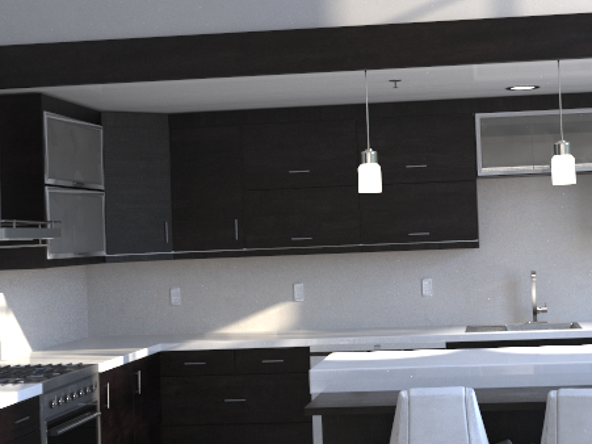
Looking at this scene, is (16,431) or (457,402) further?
(16,431)

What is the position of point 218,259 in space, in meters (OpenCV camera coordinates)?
(-0.49, 0.24, 7.59)

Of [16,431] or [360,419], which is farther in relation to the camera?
[16,431]

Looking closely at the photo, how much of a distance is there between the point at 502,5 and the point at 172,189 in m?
2.93

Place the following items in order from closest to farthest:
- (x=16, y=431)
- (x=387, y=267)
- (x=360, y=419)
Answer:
(x=360, y=419) < (x=16, y=431) < (x=387, y=267)

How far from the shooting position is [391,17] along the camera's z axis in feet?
16.7

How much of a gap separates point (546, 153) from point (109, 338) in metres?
2.99

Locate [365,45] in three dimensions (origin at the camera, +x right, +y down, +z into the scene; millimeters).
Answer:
(306, -775, 5077)

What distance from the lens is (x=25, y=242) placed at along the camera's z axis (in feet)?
20.2

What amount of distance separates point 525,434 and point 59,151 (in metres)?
3.13

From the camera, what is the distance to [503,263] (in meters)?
7.28

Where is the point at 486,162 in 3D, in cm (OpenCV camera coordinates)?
(115, -36, 697)

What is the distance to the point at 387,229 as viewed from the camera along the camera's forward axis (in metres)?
7.08

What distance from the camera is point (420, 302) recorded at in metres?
7.37

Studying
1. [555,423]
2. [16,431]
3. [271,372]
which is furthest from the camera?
[271,372]

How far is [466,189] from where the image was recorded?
23.0ft

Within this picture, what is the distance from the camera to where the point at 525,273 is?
7.26 metres

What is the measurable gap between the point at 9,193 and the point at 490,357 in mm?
2802

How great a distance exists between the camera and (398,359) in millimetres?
4773

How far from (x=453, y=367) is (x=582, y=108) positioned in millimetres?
2943

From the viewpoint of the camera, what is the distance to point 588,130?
6870 millimetres

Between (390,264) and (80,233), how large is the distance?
6.46 feet

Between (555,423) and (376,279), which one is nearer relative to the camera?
(555,423)
